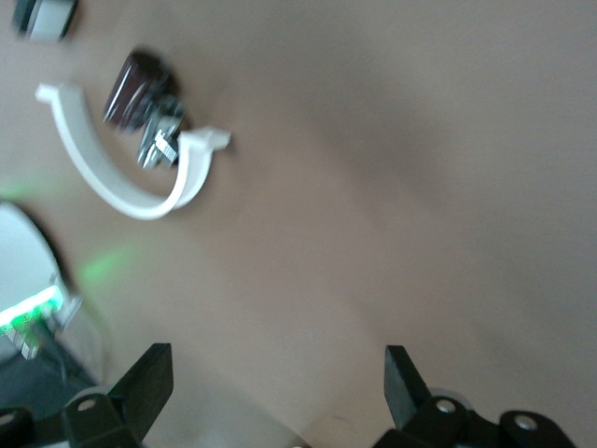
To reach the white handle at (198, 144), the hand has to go left.
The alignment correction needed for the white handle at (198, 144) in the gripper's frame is 6cm left and 11cm up.
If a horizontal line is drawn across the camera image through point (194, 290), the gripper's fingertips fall below it.
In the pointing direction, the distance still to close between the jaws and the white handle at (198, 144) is 9cm.
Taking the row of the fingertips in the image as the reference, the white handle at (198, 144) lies above it.
